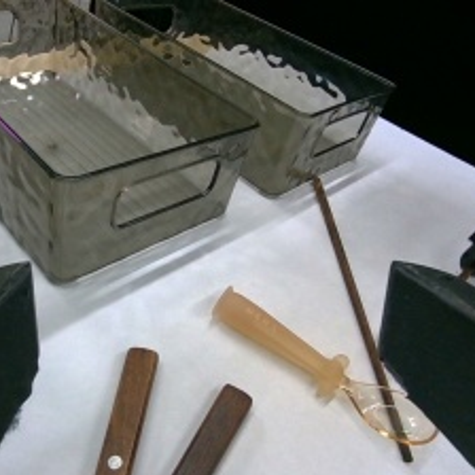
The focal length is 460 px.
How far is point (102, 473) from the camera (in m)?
0.187
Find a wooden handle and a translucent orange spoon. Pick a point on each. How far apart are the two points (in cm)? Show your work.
Wooden handle: at (138, 376), depth ≈ 22.3 cm
Translucent orange spoon: at (238, 312), depth ≈ 26.2 cm
Gap in the image plane ≈ 6.0 cm
Depth gap = 26.2 − 22.3 = 3.9 cm
Distance = √(gap in the image plane² + depth gap²) = √(6.0² + 3.9²) = 7.2 cm
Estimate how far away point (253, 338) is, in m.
0.260
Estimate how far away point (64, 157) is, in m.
0.359
